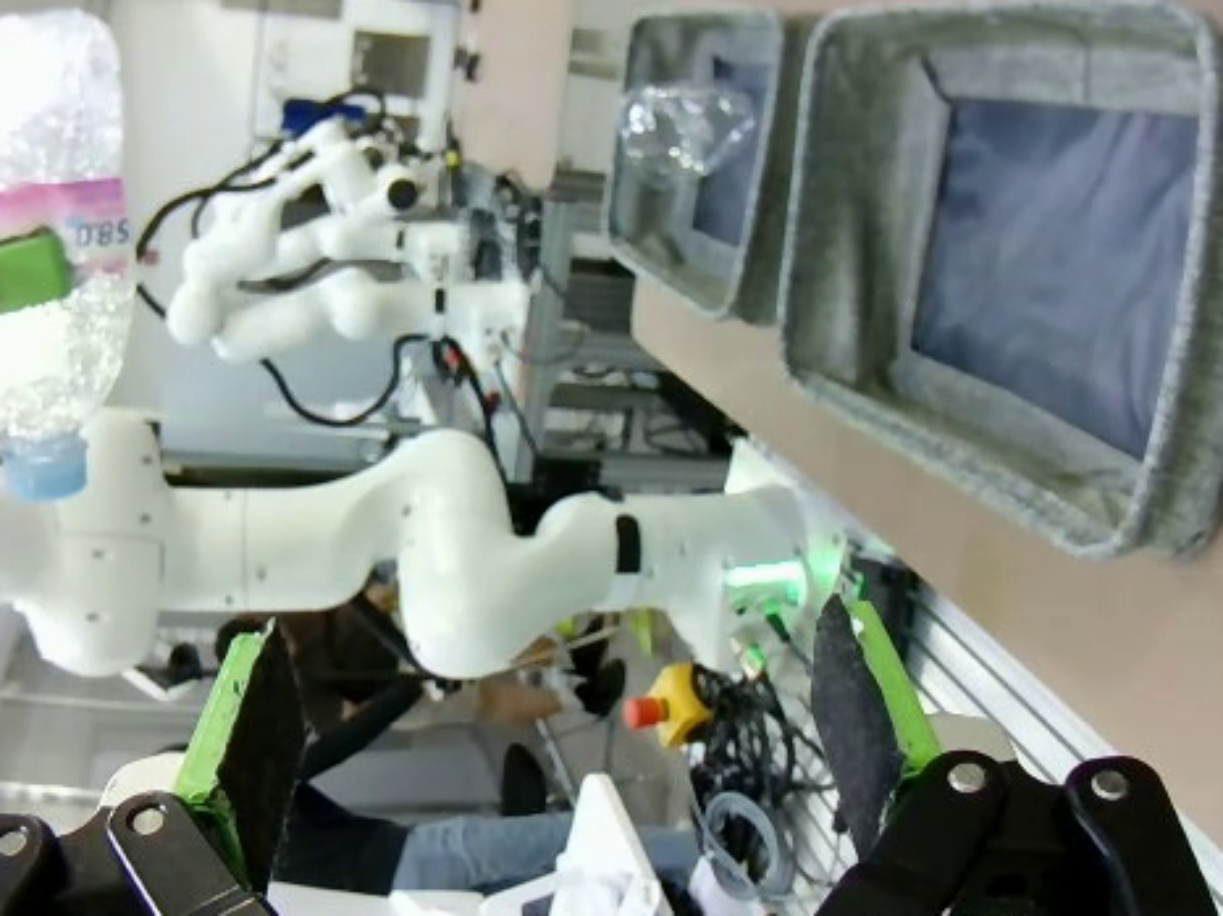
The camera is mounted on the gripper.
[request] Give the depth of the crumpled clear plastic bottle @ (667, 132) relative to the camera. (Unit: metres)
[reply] Approximately 0.80 metres
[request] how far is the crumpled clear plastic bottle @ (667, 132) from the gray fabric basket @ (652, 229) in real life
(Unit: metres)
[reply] Approximately 0.12 metres
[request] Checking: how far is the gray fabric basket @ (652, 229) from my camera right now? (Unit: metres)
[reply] Approximately 0.90 metres
